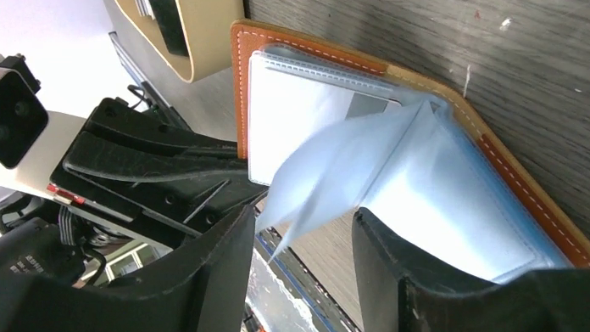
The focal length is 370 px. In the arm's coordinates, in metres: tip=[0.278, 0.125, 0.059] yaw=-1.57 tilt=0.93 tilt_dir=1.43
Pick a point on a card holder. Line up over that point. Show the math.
Card holder: at (253, 35)
Where the gripper would land: (331, 196)
Gap right in the picture ≈ -0.035 m
Gap up in the picture ≈ 0.060 m
Picture right, in the arm's axes = (cos(yaw), sin(yaw)) = (cos(-1.57), sin(-1.57)) = (0.001, -1.000)
Picture up, in the arm's axes = (-sin(yaw), cos(yaw)) = (1.000, 0.001)
Move = gap right * picture right + gap up * picture up = -0.035 * (0.001, -1.000) + 0.060 * (1.000, 0.001) = (0.060, 0.035) m
Target = tip + move = (0.278, 0.125) + (0.060, 0.035) = (0.338, 0.160) m
Distance to move = sqrt(0.060^2 + 0.035^2) = 0.069 m
Lined up before the move (within 0.02 m)? 0.069 >= 0.02, so no
